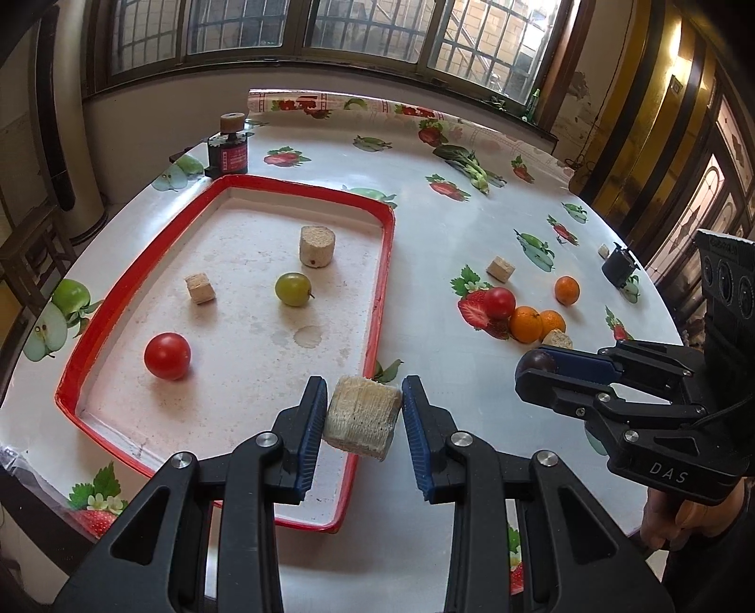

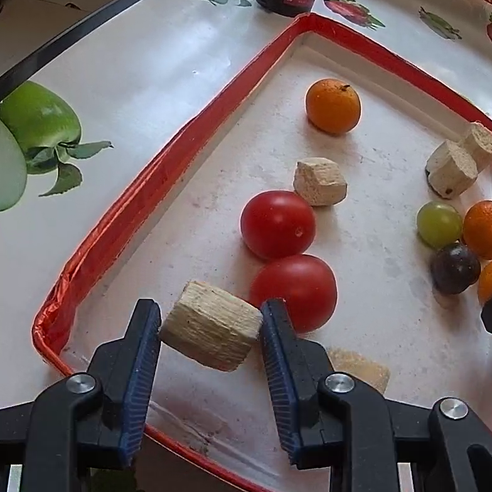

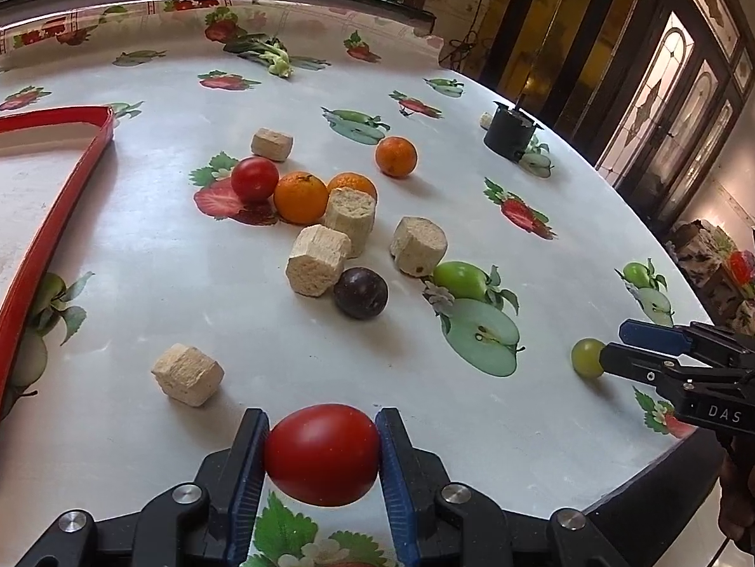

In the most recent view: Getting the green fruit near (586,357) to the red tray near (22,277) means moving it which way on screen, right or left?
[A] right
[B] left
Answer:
B
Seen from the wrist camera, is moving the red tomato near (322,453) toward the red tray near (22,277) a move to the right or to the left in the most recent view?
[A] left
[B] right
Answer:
A
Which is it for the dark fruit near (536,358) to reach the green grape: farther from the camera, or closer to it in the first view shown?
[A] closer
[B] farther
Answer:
B
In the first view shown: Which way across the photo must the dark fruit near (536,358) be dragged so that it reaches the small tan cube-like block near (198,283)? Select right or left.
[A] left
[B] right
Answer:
A
